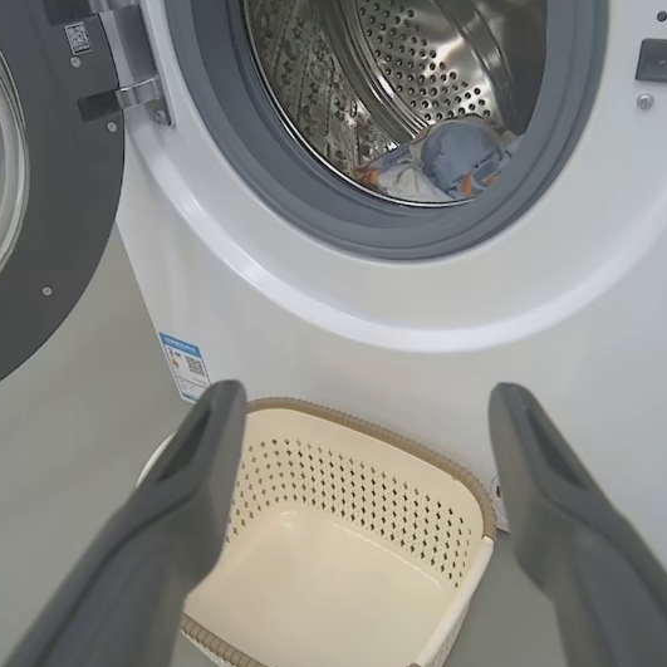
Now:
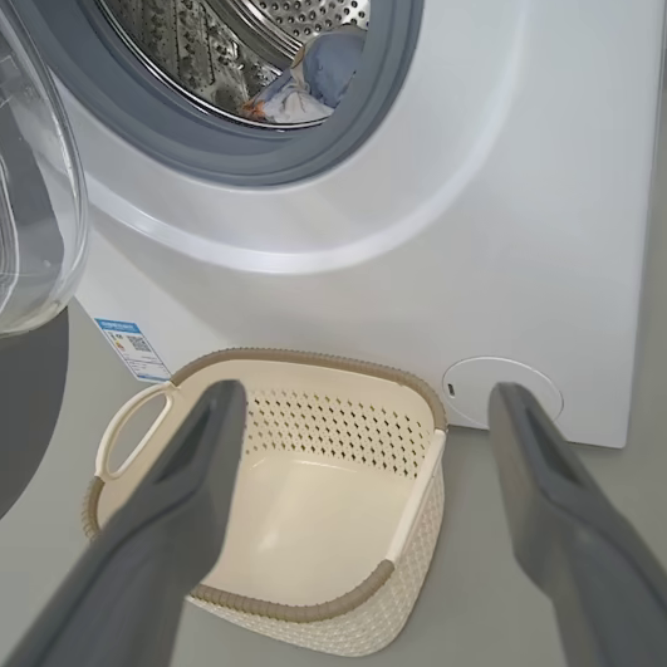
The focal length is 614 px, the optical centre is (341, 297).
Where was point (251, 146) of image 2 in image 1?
[359, 212]
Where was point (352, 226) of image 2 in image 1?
[444, 314]
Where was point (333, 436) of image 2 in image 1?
[366, 507]
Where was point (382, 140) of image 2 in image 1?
[500, 243]
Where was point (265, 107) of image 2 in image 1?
[380, 176]
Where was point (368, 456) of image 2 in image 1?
[397, 536]
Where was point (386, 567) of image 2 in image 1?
out of view
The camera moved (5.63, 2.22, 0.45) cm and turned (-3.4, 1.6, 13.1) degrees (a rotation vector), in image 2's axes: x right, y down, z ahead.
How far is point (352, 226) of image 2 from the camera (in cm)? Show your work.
Match in image 1: (444, 314)
Lens distortion: small
Corrected for the turn = (444, 314) rotated by (3.4, -1.6, -13.1) degrees = (424, 256)
Shift in x = 424 − 352 = 72 px
Pixels from centre = 424 − 341 = 83 px
Depth = (focal length × move right − pixels from centre × move ahead) / shift = (614 × 5.63 − 83 × 0.45) / 72 = (3456.82 − 37.35) / 72 = 3419.47 / 72 = 47.5 cm
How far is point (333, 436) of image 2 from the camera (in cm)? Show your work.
Match in image 1: (366, 507)
Lens distortion: small
Corrected for the turn = (366, 507) rotated by (3.4, -1.6, -13.1) degrees = (391, 458)
Shift in x = 391 − 333 = 58 px
Pixels from centre = 391 − 341 = 50 px
Depth = (focal length × move right − pixels from centre × move ahead) / shift = (614 × 5.63 − 50 × 0.45) / 58 = (3456.82 − 22.5) / 58 = 3434.32 / 58 = 59.2 cm
